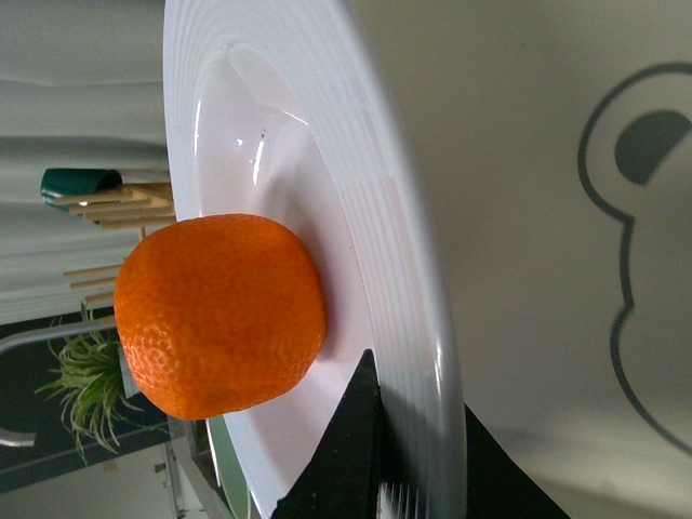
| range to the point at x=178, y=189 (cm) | 22.5 |
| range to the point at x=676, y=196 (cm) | 8.6 |
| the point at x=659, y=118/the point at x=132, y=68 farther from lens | point at x=132, y=68 |
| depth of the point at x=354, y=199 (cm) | 7.1 |
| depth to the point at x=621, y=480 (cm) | 10.6 |
